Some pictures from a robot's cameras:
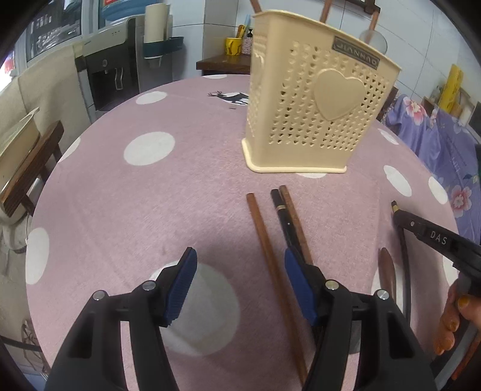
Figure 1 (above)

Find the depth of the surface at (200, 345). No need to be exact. 9cm.
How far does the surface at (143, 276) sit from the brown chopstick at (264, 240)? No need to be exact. 10cm.
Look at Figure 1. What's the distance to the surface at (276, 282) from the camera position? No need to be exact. 12cm.
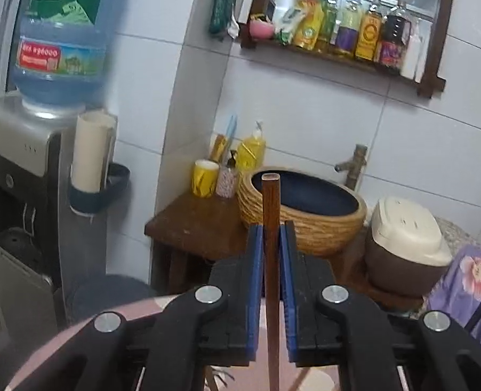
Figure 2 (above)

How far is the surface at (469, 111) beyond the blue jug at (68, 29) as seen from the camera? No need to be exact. 37cm.
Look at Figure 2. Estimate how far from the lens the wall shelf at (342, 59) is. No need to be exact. 95cm.
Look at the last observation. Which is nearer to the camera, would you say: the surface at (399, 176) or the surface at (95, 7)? The surface at (95, 7).
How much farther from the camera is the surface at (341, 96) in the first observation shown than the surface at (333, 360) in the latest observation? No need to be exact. 6cm.
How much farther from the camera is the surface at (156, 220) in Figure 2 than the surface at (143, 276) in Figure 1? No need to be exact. 80cm.
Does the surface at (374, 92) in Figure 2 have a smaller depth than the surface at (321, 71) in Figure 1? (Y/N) N.
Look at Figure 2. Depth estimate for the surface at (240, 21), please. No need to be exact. 106cm.
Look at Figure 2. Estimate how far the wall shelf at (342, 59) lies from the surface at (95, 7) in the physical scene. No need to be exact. 76cm.
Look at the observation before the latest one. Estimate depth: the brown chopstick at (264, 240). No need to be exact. 14cm.
